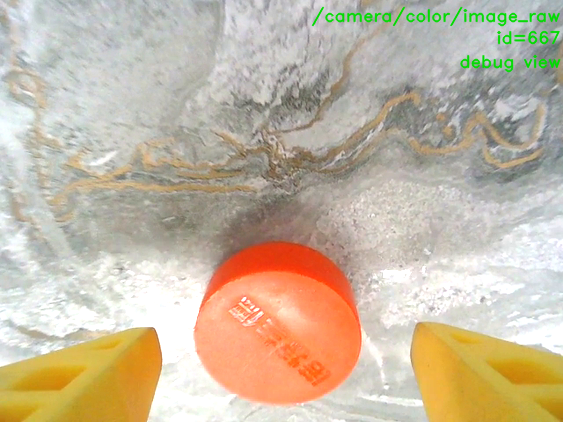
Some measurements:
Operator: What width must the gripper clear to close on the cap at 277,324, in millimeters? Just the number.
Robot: 48
